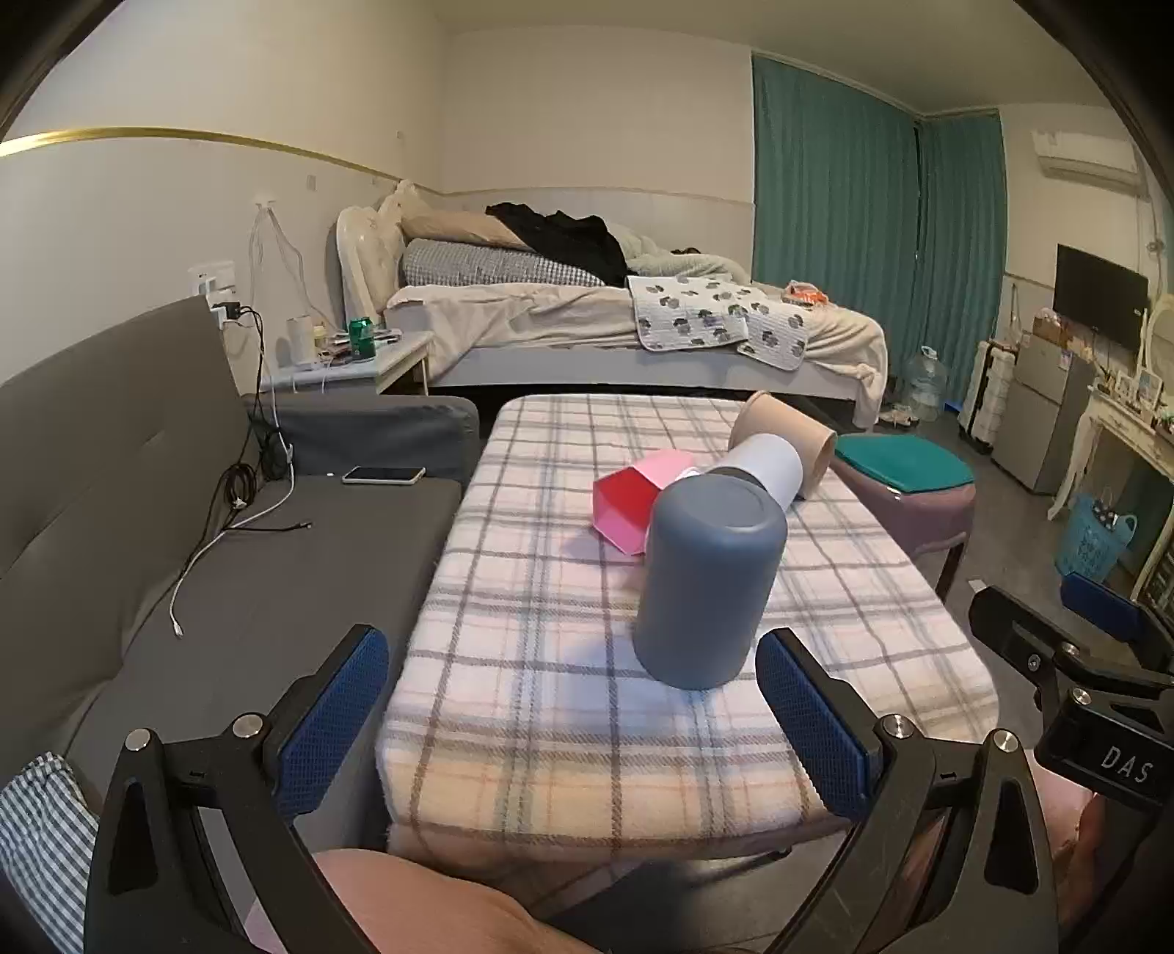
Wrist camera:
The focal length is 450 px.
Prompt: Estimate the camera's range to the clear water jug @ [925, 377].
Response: 82.9 inches.

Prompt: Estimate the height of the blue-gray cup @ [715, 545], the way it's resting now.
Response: 4.0 inches.

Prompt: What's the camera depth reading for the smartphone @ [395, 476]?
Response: 33.2 inches.

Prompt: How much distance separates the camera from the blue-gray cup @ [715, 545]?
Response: 7.3 inches.

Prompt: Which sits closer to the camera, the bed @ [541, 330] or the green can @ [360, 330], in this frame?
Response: The green can.

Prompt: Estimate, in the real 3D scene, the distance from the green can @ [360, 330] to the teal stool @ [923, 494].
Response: 47.8 inches.

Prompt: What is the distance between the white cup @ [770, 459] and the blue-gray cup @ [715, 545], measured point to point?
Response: 7.1 inches.

